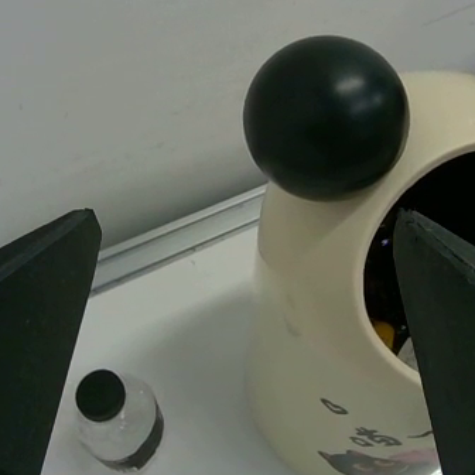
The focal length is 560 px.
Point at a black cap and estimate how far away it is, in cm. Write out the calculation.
Location: (101, 389)
Endpoints: (100, 369), (100, 420)
Size in the image = 420 - 369 = 51 px
Real size ≈ 3.2 cm
Distance = focal length × real size / size in the image = 560 × 3.2 / 51 = 35.1 cm
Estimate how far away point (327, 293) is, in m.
0.264
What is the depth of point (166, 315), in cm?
54.8
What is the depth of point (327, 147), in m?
0.223
